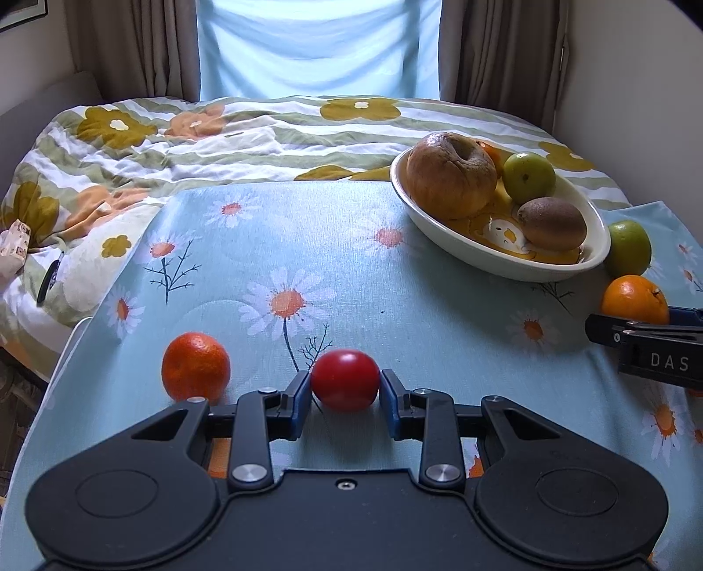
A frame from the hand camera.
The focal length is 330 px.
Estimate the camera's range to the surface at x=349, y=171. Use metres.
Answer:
about 0.690 metres
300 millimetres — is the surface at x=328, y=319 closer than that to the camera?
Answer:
yes
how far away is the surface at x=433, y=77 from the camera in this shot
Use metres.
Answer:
about 1.226 metres
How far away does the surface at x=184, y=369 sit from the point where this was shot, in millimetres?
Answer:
about 145 millimetres
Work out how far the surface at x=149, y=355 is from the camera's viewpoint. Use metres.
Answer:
about 0.180 metres
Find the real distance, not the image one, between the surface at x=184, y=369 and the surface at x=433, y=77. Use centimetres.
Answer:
about 161.6 centimetres
